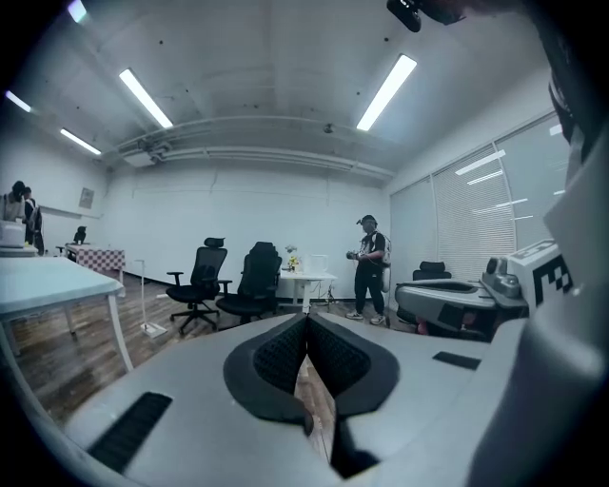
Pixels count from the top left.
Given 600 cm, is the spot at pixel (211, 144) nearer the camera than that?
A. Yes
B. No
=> A
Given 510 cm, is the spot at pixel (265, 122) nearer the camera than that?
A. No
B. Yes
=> B
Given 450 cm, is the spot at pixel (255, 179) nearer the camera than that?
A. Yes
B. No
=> A
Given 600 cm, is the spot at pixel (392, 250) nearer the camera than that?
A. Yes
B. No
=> A
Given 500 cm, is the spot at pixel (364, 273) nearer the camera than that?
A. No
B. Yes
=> B
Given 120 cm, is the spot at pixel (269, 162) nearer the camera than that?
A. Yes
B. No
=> B
